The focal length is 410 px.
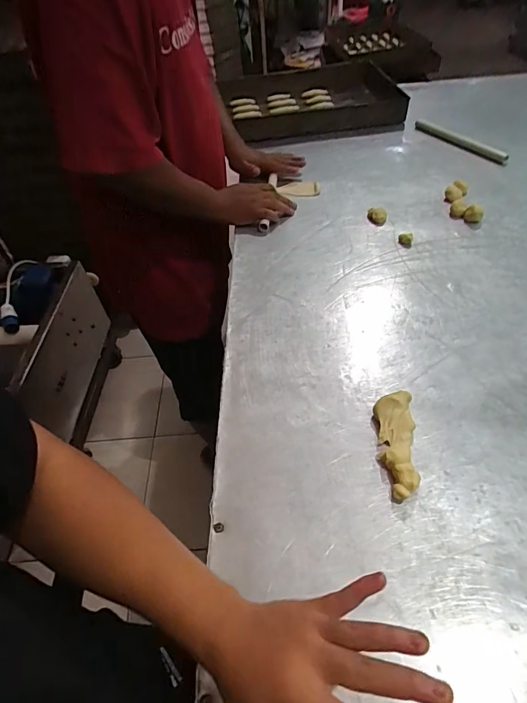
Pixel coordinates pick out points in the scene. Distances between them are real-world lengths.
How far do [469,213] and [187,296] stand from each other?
109.3 cm

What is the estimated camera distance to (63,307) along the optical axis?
4.405 feet

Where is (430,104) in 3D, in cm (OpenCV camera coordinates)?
(50.4, -74.7, 125.0)

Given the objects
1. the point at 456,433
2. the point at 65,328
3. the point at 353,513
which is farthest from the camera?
the point at 65,328

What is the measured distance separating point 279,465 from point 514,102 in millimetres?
1407

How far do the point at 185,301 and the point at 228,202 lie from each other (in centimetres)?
89.1

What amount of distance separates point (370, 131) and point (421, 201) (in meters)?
0.368

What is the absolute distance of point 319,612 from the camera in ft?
1.011

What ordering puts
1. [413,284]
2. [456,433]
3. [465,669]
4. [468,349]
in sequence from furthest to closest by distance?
[413,284] → [468,349] → [456,433] → [465,669]

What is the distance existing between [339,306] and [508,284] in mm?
274

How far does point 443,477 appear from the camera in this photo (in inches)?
18.26

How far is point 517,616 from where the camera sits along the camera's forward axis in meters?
0.373

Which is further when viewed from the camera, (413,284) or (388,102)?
(388,102)

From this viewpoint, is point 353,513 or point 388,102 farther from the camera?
point 388,102

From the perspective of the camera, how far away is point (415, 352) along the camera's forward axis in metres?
0.586

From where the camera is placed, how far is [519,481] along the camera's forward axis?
1.489ft

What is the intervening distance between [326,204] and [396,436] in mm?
541

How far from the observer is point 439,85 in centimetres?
122.2

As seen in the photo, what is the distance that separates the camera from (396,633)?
0.880 feet

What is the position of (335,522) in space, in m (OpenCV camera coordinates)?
(0.077, 0.182, 0.441)

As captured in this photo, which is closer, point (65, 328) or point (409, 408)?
point (409, 408)

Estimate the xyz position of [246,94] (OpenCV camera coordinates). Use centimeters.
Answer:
(-4.8, -74.6, 120.1)

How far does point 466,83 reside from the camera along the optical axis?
123.1 centimetres
